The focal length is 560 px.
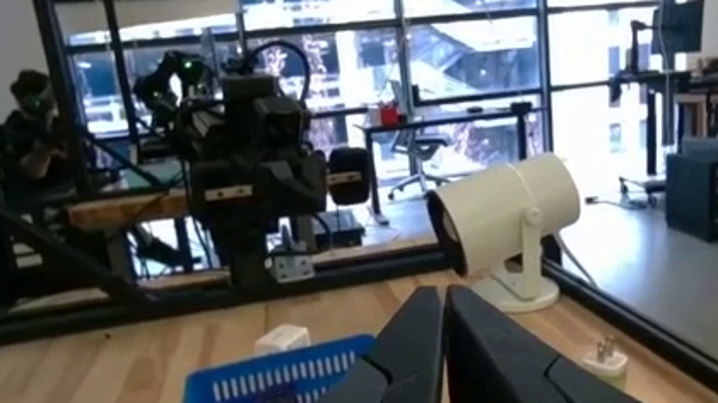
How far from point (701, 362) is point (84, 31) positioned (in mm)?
4095

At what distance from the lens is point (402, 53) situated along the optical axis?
4309 mm

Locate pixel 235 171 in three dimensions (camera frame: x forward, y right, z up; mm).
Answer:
(545, -117, 28)

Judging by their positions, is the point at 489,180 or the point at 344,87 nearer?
the point at 489,180

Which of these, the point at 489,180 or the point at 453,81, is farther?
the point at 453,81

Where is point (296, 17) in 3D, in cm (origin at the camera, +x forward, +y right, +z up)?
(418.3, -45.0, 134.6)

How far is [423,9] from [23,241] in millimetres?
4010

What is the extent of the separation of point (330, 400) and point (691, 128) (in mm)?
4086

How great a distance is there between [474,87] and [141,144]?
2722 mm

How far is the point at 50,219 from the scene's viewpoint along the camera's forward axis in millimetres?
1747

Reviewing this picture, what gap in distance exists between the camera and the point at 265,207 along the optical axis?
55.9cm

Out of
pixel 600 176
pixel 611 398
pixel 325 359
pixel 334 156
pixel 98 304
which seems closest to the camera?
pixel 611 398

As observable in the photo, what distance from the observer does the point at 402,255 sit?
81.1 cm

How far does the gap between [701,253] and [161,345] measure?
300.0 cm

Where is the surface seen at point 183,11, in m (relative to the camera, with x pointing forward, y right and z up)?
(4.063, -1.226, 1.339)

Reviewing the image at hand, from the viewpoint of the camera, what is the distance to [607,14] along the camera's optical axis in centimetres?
444.3

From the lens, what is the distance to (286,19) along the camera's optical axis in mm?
4177

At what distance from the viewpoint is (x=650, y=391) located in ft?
1.427

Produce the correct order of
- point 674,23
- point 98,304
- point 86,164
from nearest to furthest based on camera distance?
point 98,304 < point 86,164 < point 674,23

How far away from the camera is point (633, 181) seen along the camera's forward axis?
12.381 feet

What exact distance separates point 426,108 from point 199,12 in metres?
1.788

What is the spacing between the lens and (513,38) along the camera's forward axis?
4406mm

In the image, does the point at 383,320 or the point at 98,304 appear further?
the point at 98,304
